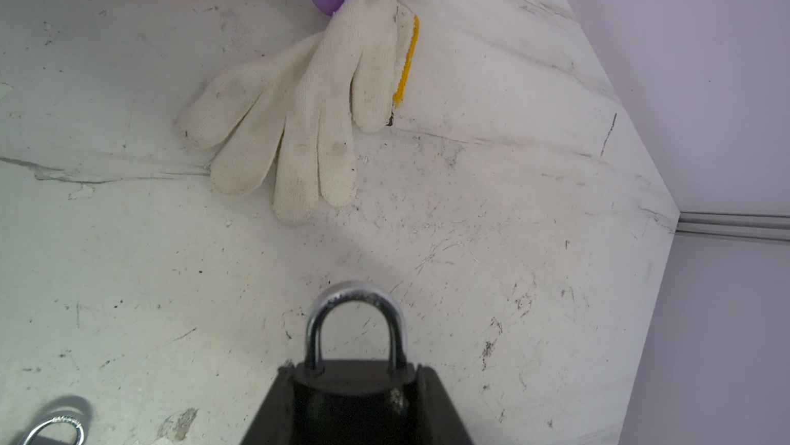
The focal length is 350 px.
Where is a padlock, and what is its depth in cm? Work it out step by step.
Pixel: (355, 397)
Opposite edges: (294, 387), (415, 387)
Size in pixels = 415 - 294 = 121 px
Actual size ≈ 3.0 cm
Distance = focal length · actual size / size in pixels = 350 · 3.0 / 121 = 8.7 cm
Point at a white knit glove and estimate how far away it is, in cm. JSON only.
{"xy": [290, 95], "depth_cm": 22.7}
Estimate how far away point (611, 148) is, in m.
0.48
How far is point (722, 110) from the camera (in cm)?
45.0
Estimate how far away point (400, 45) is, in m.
0.27
